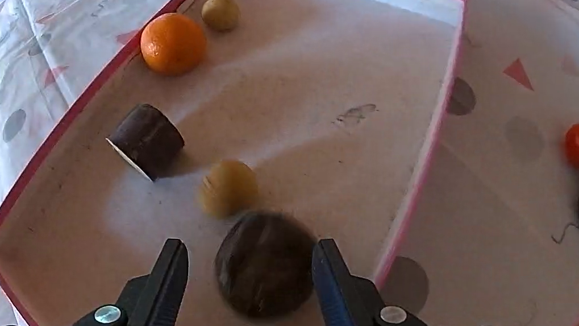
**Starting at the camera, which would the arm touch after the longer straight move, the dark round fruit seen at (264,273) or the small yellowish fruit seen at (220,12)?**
the small yellowish fruit

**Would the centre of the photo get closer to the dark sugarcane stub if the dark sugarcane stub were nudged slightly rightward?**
yes

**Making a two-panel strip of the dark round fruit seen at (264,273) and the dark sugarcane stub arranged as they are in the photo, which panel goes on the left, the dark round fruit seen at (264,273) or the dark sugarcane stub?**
the dark sugarcane stub

